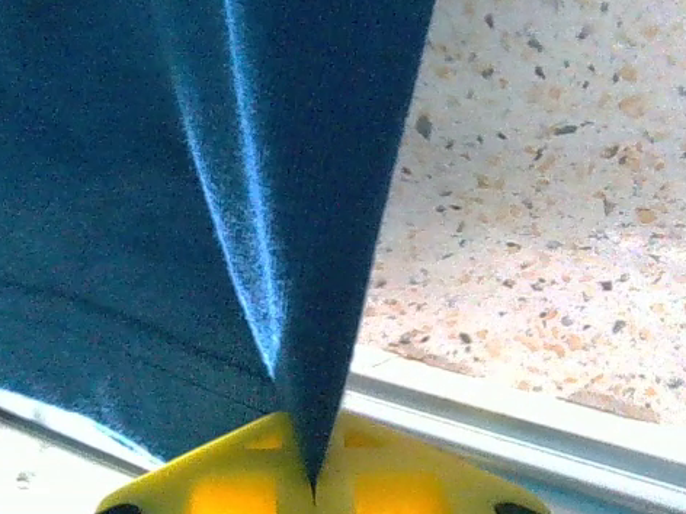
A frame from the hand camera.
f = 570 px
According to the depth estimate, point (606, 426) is 139 millimeters from the camera.
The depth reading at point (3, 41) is 145 millimeters.
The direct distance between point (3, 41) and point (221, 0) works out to 71 millimeters.
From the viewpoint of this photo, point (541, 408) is 144 millimeters away.
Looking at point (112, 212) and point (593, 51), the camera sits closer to point (593, 51).
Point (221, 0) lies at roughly 119 millimeters from the camera.
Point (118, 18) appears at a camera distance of 135 millimeters.
